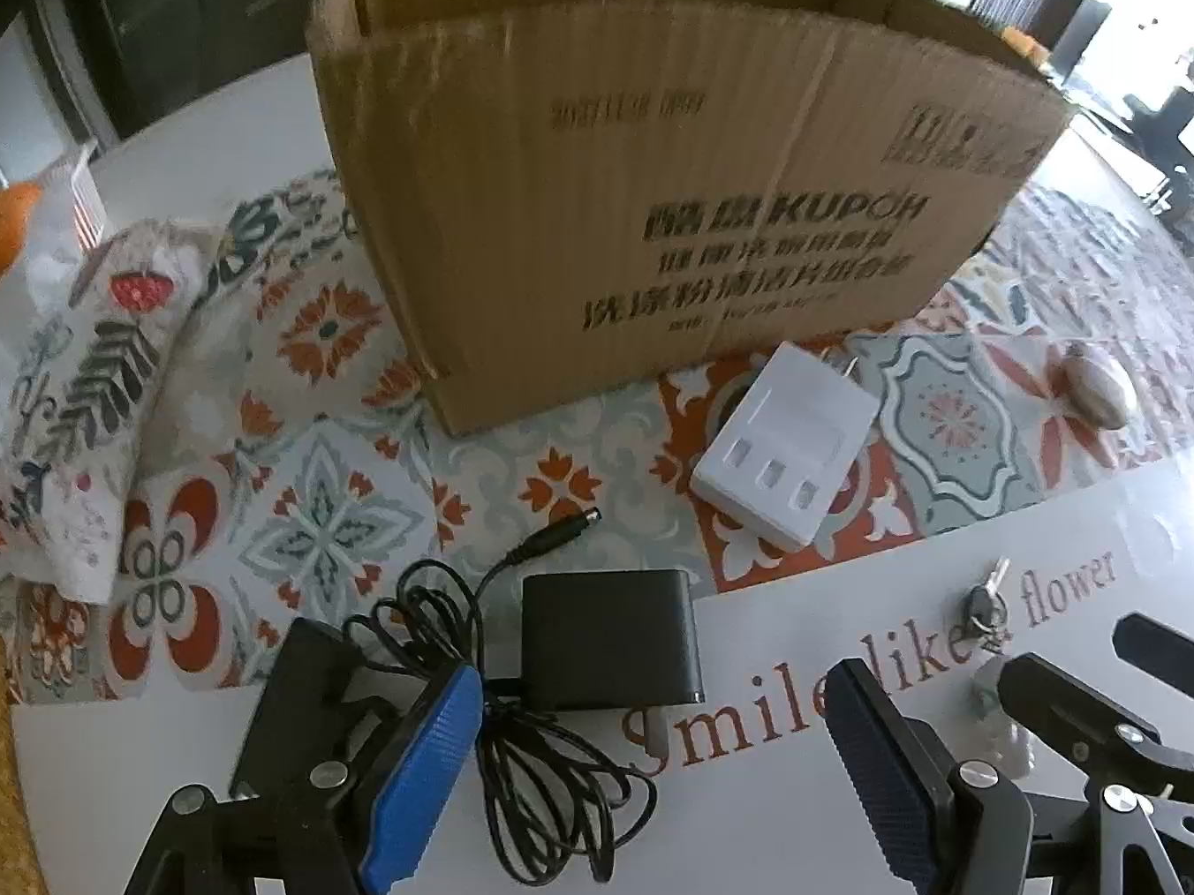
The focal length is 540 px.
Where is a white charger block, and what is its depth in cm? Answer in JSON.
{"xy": [788, 458], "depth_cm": 19.0}
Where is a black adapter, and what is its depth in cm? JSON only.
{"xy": [607, 650], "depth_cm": 15.2}
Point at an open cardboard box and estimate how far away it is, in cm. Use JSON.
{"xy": [660, 215], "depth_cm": 12.0}
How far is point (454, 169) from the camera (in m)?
0.084
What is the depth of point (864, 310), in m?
0.212
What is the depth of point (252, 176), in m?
0.233
